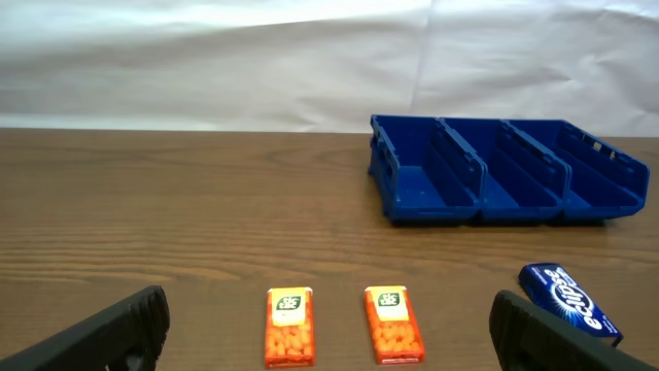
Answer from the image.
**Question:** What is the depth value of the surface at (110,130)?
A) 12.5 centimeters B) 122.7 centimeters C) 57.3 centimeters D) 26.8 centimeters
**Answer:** C

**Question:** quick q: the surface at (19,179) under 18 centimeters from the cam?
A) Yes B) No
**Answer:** B

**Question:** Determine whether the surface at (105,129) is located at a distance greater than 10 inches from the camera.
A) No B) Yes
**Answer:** B

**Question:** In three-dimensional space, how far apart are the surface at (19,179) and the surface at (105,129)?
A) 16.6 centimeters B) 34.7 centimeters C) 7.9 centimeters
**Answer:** A

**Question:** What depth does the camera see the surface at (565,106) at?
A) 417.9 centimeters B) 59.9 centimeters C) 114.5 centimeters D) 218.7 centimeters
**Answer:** B

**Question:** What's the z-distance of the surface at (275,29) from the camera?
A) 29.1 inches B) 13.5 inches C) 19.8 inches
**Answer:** C

